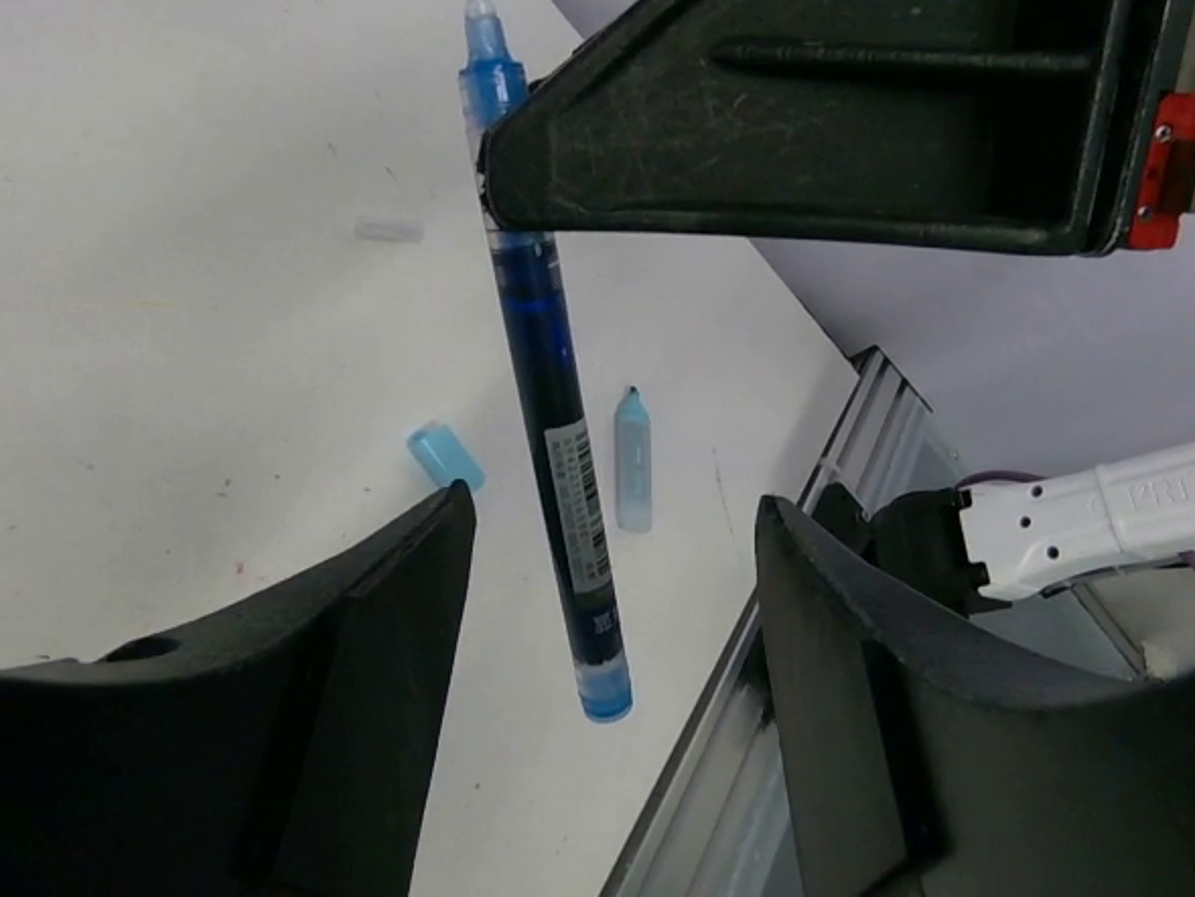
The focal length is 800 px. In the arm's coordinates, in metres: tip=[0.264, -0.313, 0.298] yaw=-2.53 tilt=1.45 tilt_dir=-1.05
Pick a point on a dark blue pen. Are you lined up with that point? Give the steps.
Dark blue pen: at (494, 84)
Spot straight below the gripper: (249, 715)
Gap right in the picture ≈ -0.053 m (as if seen from straight overhead; perspective puts the point's pixel right of the landing spot)
Gap up in the picture ≈ 0.032 m
Picture right, in the arm's axes = (cos(yaw), sin(yaw)) = (cos(-2.53), sin(-2.53)) = (-0.819, -0.574)
Picture up, in the arm's axes = (-sin(yaw), cos(yaw)) = (0.574, -0.819)
Move = gap right × picture right + gap up × picture up = -0.053 × (-0.819, -0.574) + 0.032 × (0.574, -0.819) = (0.062, 0.004) m
Goal = tip + move = (0.264, -0.313) + (0.062, 0.004) = (0.326, -0.309) m
Length of the move = √(0.062² + 0.004²) = 0.062 m
Lined up (within 0.02 m)? 0.062 ≥ 0.02, so no
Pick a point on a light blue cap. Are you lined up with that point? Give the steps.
Light blue cap: at (435, 445)
Spot straight below the gripper: (249, 715)
Gap right in the picture ≈ 0.057 m
Gap up in the picture ≈ 0.147 m
Picture right, in the arm's axes = (cos(yaw), sin(yaw)) = (cos(-2.53), sin(-2.53)) = (-0.819, -0.574)
Picture up, in the arm's axes = (-sin(yaw), cos(yaw)) = (0.574, -0.819)
Move = gap right × picture right + gap up × picture up = 0.057 × (-0.819, -0.574) + 0.147 × (0.574, -0.819) = (0.038, -0.153) m
Goal = tip + move = (0.264, -0.313) + (0.038, -0.153) = (0.302, -0.466) m
Length of the move = √(0.038² + (-0.153)²) = 0.158 m
Lined up (within 0.02 m)? 0.158 ≥ 0.02, so no
